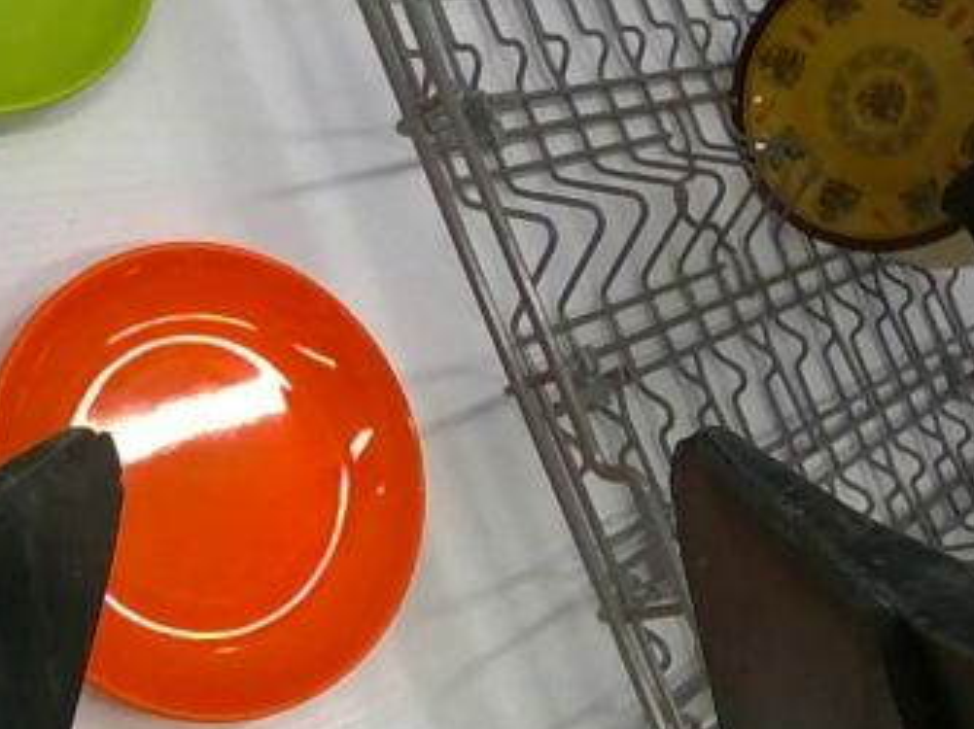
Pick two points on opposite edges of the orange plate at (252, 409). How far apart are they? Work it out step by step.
Actual size ~ 15.1 cm
Edges: (108, 259), (325, 689)
Size in pixels = sqrt((325 - 108)**2 + (689 - 259)**2) = 482 px
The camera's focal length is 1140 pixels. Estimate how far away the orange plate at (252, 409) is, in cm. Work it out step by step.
Depth = focal length * actual size / size in pixels = 1140 * 15.1 / 482 = 35.7 cm
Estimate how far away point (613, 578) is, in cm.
39.9
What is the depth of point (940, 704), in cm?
7.3
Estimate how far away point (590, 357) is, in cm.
48.2
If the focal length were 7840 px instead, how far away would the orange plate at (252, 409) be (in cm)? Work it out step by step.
Depth = focal length * actual size / size in pixels = 7840 * 15.1 / 482 = 245.6 cm
